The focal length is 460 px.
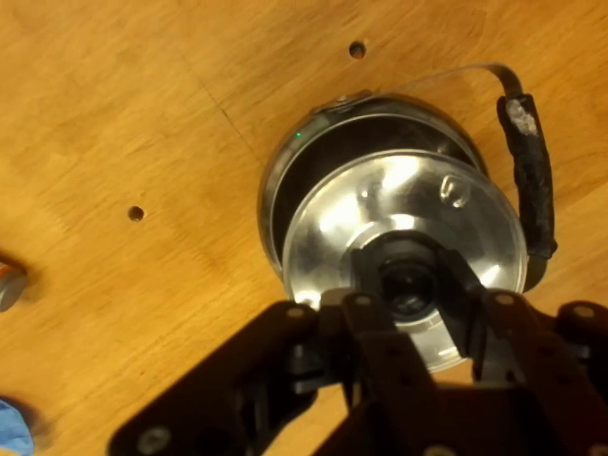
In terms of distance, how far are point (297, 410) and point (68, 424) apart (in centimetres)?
27.6

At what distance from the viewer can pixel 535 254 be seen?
211 mm

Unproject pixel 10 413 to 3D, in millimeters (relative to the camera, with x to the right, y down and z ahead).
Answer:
(-192, 122, 315)

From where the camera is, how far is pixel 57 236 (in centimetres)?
28.8

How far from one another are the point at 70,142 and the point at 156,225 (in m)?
0.07

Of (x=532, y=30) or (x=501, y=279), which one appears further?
(x=532, y=30)

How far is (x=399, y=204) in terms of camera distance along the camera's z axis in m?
0.18

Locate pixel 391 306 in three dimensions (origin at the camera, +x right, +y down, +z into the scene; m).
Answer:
(0.032, 0.029, 0.170)

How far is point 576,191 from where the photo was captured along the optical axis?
0.27 meters

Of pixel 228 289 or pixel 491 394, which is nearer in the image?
pixel 491 394

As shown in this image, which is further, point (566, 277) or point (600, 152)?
point (566, 277)

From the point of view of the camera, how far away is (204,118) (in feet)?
0.87

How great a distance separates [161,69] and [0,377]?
0.23 meters

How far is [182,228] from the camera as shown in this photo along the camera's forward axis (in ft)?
0.93

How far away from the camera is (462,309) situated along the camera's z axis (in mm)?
138

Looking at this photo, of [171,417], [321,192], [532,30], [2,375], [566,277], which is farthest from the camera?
[2,375]

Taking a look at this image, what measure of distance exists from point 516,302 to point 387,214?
6.4 centimetres

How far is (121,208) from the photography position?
0.28 metres

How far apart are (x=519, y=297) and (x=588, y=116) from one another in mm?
181

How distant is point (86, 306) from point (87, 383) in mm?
57

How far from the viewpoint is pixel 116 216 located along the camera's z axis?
0.929 ft

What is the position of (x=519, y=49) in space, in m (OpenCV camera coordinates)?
(0.116, -0.097, 0.247)

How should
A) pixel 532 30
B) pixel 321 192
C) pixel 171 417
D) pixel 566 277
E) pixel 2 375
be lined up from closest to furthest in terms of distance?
pixel 171 417 → pixel 321 192 → pixel 532 30 → pixel 566 277 → pixel 2 375
